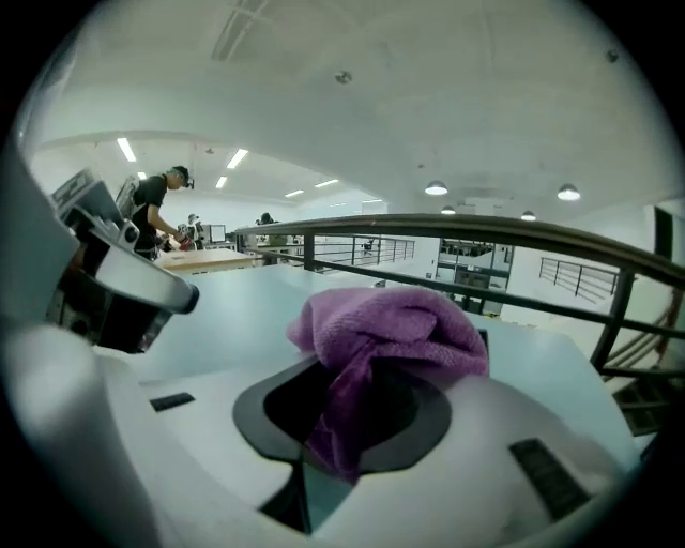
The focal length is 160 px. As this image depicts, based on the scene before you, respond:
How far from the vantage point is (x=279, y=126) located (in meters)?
2.006

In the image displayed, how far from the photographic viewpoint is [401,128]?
255.1cm

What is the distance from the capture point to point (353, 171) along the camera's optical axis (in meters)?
3.461

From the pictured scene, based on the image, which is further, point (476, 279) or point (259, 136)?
point (476, 279)

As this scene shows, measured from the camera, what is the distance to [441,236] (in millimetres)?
481

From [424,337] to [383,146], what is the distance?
13.768ft

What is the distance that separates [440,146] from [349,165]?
2142mm

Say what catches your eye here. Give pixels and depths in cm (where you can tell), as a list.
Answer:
- distant person (156, 209)
- cloth (380, 340): 8.0 cm

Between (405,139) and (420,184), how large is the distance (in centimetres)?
187.7

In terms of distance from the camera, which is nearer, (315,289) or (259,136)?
(315,289)

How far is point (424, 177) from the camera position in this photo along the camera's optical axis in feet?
13.098

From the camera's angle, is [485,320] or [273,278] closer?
[485,320]

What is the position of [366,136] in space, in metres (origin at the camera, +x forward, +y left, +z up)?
(2.727, -0.474, 2.774)

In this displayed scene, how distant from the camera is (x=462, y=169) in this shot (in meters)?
3.243

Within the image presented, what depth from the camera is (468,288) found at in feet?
1.508

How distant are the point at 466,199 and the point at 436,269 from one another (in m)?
3.055

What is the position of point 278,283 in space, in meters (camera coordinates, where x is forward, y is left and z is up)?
(0.577, 0.240, -0.042)

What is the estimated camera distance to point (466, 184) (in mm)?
3710
